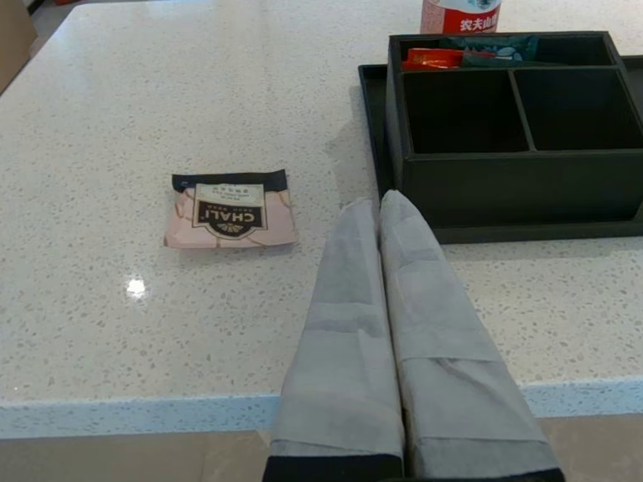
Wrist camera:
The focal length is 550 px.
How far is the spot at pixel (515, 9) from where the picture was taken? Report lengths in m. Number only.
Answer: 0.678
How much distance separates the camera from the spot at pixel (58, 2)? Report lengths in m. Number only.
Answer: 3.169
Can you tell me which is farther away, the spot at pixel (44, 385) or the spot at pixel (490, 138)?
Answer: spot at pixel (490, 138)
How far is the spot at pixel (566, 380) from me, looking through this camera? Report lengths in m. Number only.
Answer: 0.300
Is the gap between the camera and the spot at pixel (433, 7) smaller than 0.21 m?
Answer: No
distance from camera to the spot at pixel (87, 287)? Report lengths in m. Number only.
Answer: 0.363
